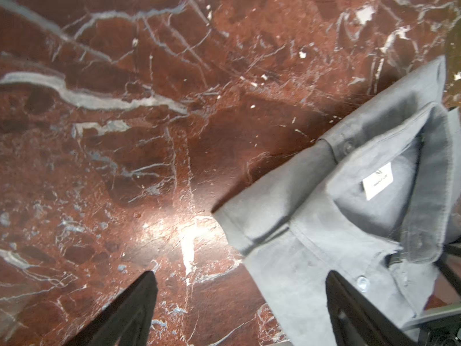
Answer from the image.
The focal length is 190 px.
(1) What is the Euclidean distance from the gripper fingertips to the grey shirt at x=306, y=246?
Solution: 9.8 cm.
